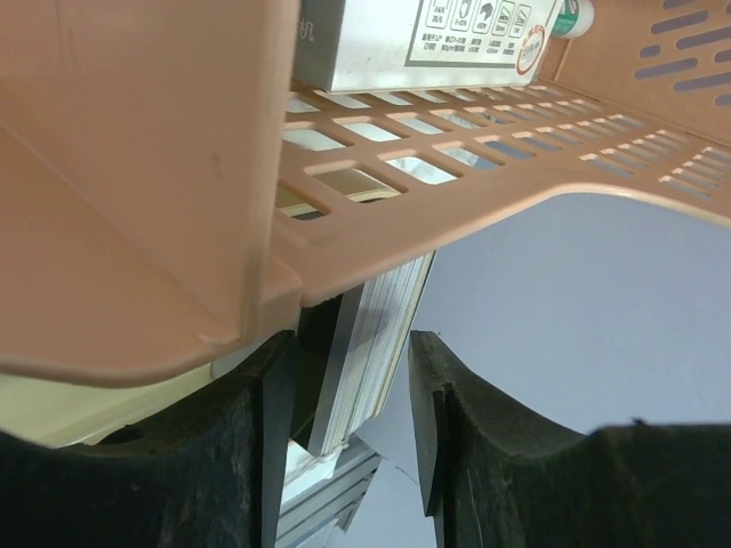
[request] How do the surface at [425, 228] and the surface at [290, 379] compare, which is closer to the camera? Reply in plain English.
[reply] The surface at [425, 228] is closer.
[request] How much distance separates the camera from the surface at [490, 306] in inches? Reply in plain English.
[reply] The depth is 13.6 in.
[request] Give me the depth of the surface at [492, 62]. Report lengths in inches. Reply in plain English.
[reply] The depth is 6.2 in.
[request] The surface at [294, 478] farther than the surface at [446, 82] by in inches? Reply in plain English.
[reply] Looks like 6.8 in.
[request] Can you tell if the surface at [557, 408] is more than 6 in away from the camera? Answer yes or no.
[reply] yes
[request] How far is the surface at [290, 379] located from the surface at [425, 228] in inches? Reply in plain English.
[reply] The distance is about 2.9 in.
